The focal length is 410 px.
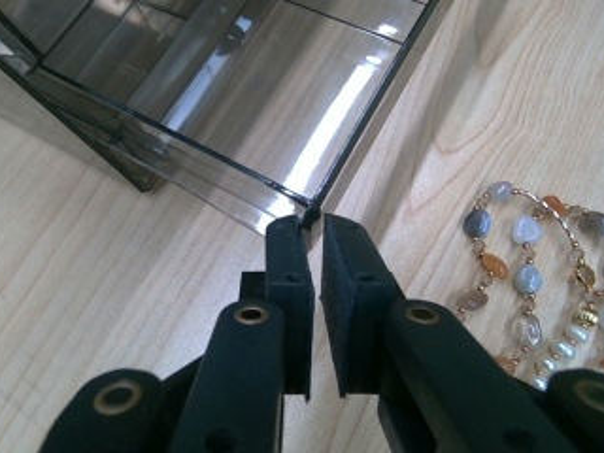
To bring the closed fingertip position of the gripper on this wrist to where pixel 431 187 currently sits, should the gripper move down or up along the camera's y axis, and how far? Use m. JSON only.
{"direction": "up", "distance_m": 0.022}

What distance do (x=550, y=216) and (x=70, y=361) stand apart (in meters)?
0.184

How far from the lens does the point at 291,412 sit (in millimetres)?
137

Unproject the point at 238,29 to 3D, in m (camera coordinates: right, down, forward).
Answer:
(-0.030, -0.092, 0.189)

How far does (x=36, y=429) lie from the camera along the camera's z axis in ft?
0.460

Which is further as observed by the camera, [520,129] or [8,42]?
[520,129]

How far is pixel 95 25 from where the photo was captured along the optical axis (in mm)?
111

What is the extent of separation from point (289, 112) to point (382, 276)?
11.4 centimetres

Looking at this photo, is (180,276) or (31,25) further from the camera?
(180,276)

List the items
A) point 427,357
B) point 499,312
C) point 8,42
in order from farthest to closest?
point 499,312
point 8,42
point 427,357

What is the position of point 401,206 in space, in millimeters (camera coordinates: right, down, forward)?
(37, -7, 158)

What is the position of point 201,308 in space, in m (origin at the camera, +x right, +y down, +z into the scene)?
(-0.038, 0.031, 0.151)

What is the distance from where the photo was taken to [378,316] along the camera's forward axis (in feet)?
0.253

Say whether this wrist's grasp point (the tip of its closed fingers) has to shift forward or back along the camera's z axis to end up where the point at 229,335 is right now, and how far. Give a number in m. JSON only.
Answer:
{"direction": "back", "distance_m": 0.049}

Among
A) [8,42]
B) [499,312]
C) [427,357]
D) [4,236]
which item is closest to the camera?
[427,357]

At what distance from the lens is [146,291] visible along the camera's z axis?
154mm

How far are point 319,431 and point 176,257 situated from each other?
0.266ft

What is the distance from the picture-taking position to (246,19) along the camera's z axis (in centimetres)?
19.1

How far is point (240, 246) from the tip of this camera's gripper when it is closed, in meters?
0.049

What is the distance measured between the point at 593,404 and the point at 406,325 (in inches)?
0.99

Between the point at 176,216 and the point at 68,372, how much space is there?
0.234 feet

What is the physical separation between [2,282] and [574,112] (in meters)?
0.237

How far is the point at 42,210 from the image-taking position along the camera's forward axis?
0.167m

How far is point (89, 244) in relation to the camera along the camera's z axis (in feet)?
0.528

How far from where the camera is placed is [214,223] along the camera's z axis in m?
0.161

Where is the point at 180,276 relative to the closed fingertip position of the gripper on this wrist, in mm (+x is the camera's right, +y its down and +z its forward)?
(-47, 12, 41)
